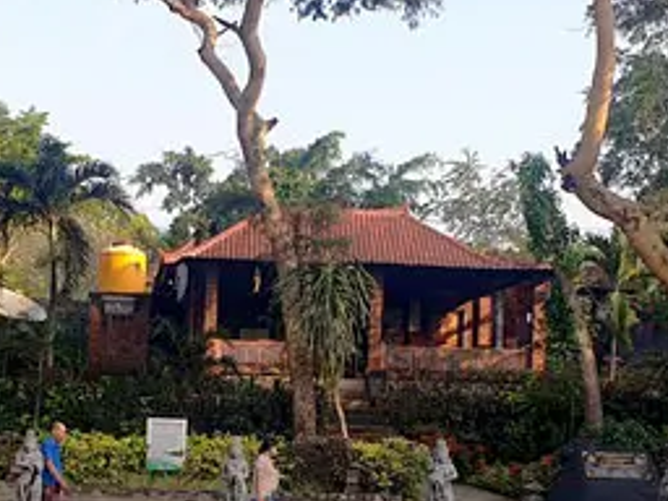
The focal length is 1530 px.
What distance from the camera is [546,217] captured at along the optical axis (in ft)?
113

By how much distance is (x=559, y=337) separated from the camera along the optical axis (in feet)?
118

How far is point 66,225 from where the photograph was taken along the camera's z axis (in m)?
33.6

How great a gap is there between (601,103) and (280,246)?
6.81 m

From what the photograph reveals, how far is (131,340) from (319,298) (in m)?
10.2

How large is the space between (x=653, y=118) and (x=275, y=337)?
16.0 metres

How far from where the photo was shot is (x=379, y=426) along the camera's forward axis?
3245 centimetres

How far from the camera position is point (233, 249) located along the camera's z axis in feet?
127

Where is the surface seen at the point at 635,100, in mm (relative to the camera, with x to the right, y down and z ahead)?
(9335, -4650, 48517)

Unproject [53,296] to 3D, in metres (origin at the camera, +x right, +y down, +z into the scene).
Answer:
(-6.25, 1.02, 33.63)

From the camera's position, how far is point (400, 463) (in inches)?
994

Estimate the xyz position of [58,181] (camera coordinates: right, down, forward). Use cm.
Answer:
(-599, -150, 3295)

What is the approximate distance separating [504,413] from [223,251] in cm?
975

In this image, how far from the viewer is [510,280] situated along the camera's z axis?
39439mm

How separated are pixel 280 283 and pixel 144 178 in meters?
29.8

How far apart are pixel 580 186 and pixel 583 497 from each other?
6803 mm

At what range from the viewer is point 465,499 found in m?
27.6

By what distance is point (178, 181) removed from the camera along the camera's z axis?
5918 cm

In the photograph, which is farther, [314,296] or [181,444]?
[314,296]
